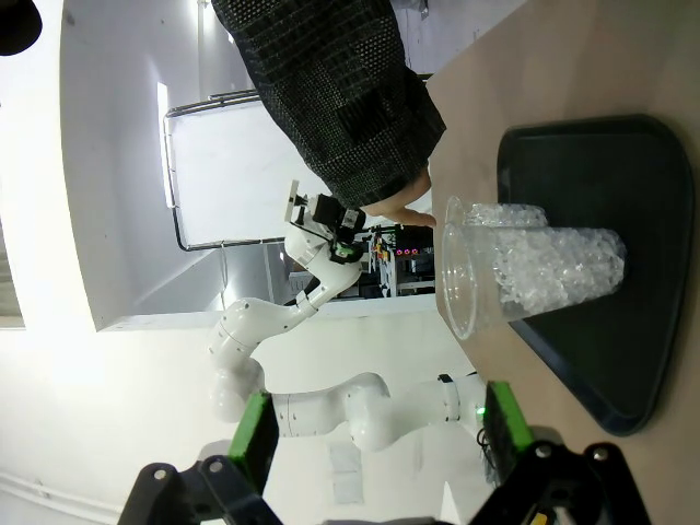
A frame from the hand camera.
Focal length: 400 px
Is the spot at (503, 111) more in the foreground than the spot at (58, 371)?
yes
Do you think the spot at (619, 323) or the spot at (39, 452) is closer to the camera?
the spot at (619, 323)
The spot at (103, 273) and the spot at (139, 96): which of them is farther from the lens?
the spot at (139, 96)
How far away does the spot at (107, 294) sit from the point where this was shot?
roughly 1.75 m
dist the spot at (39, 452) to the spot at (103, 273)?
roughly 1.09 m
